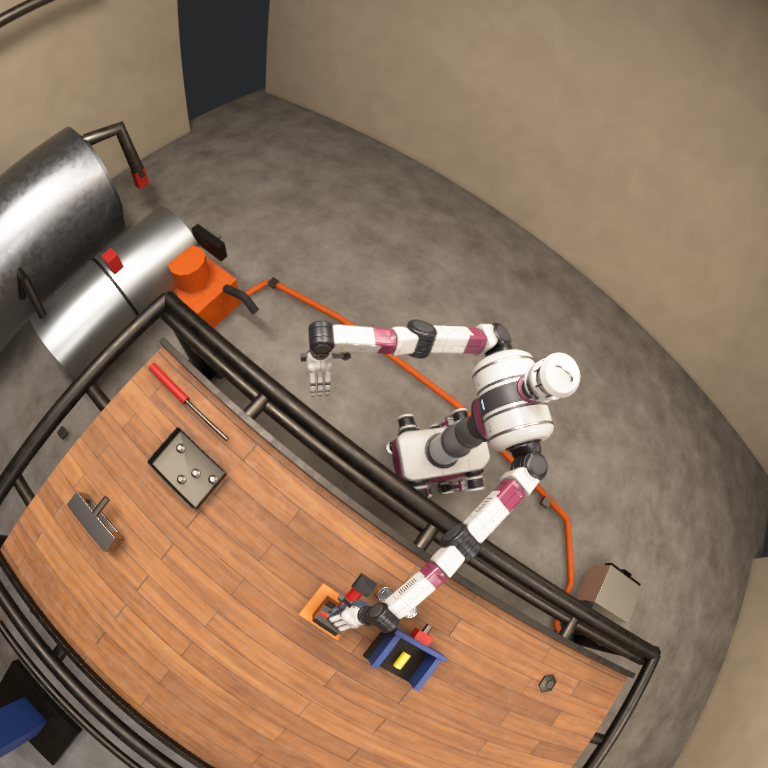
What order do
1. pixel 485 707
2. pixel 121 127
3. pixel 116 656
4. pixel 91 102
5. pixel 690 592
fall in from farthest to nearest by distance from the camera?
pixel 690 592
pixel 91 102
pixel 121 127
pixel 485 707
pixel 116 656

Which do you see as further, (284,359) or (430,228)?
(430,228)

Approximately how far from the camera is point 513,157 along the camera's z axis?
3.151 meters

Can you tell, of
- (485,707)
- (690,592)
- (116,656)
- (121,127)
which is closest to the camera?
(116,656)

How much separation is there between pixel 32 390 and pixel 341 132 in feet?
13.929

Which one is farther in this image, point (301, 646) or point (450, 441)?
point (450, 441)

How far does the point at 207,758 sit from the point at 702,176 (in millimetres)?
4920

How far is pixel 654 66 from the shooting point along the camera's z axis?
64.35 inches

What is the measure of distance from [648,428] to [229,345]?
365.6cm

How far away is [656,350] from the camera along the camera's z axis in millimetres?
3503

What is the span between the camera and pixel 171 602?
1.114 metres

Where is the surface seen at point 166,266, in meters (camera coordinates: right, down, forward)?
(-1.415, -0.764, 2.080)

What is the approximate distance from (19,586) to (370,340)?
184.4 cm

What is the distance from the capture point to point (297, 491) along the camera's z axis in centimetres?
139.7

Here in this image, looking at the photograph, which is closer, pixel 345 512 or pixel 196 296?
pixel 345 512

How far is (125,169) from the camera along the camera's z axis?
3.049 metres

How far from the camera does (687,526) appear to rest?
8.930ft

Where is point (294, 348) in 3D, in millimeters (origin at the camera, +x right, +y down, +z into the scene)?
(-642, -255, 2634)

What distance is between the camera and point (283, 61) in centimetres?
349.2

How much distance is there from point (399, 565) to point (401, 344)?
2.866ft

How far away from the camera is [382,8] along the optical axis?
2.430m

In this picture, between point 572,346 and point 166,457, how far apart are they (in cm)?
329.8

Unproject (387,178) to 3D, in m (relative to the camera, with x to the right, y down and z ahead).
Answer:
(0.037, -2.193, 3.600)
